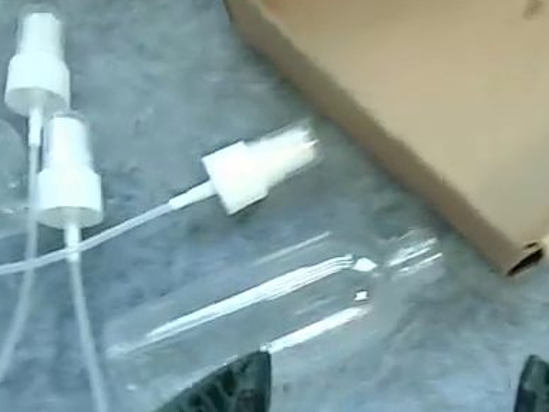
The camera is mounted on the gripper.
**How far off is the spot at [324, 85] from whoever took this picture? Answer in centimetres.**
approximately 23.3 cm

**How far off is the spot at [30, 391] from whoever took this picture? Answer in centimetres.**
approximately 23.6 cm

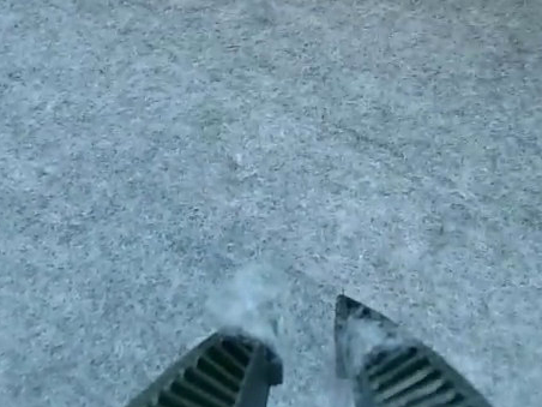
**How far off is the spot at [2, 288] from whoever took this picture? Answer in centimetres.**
approximately 19.9 cm

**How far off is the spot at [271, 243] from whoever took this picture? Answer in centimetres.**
approximately 19.5 cm

